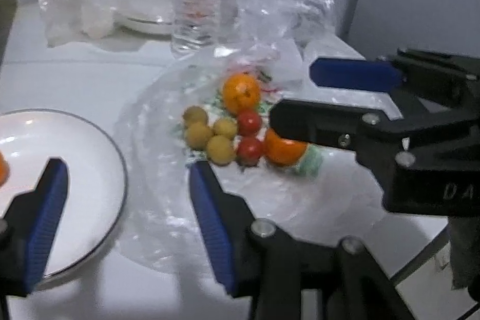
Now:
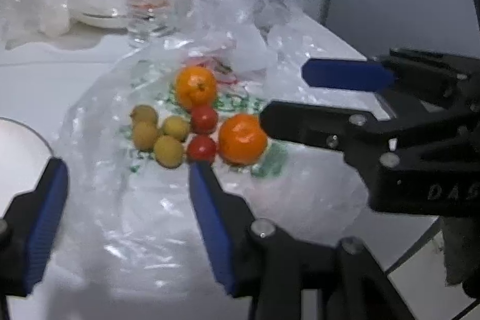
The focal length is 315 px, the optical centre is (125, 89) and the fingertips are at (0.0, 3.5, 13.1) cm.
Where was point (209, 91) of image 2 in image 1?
[254, 97]
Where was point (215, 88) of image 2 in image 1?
[259, 95]
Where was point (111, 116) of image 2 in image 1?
[167, 115]
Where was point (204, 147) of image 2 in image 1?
[253, 148]
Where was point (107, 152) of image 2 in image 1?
[167, 148]
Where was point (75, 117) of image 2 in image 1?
[140, 113]
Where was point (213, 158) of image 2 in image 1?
[259, 158]
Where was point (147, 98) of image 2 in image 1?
[196, 101]
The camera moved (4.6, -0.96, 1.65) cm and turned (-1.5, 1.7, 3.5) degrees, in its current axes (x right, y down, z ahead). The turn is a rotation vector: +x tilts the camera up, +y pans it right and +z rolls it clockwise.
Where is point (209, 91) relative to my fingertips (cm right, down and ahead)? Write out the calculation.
Match in image 1: (254, 97)
Lens distortion: too large to triangulate
Depth ~ 30.3 cm
Right of the camera = (x - centre x) * depth / focal length = (209 - 125) * 30.3 / 315 = 8.1 cm
Down from the camera = (y - centre y) * depth / focal length = (91 - 89) * 30.3 / 315 = 0.2 cm
Offset = (right, down, depth) - fingertips = (8.1, 0.2, 30.3) - (0.0, 3.5, 13.1) = (8.1, -3.3, 17.2) cm
If I closed now, would that point be between the fingertips? no
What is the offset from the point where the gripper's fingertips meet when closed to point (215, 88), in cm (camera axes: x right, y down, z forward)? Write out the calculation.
Match in image 1: (259, 95)
Lens distortion: too large to triangulate
Depth ~ 31.1 cm
Right of the camera ~ 9.2 cm
Down from the camera ~ -0.2 cm
Offset = (right, down, depth) - fingertips = (9.2, -0.2, 31.1) - (0.0, 3.5, 13.1) = (9.2, -3.7, 18.0) cm
If I closed now, would that point be between the fingertips? no
